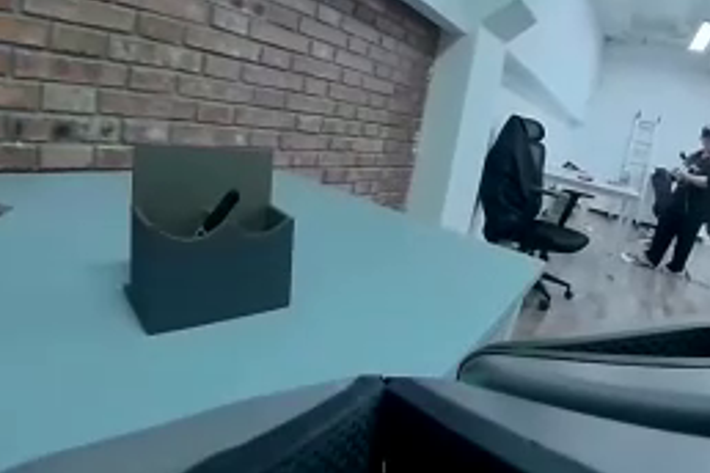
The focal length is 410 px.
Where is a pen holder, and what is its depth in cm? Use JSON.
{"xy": [207, 237], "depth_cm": 35.8}
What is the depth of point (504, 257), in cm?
78.6
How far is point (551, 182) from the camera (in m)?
3.311
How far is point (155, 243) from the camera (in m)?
0.326
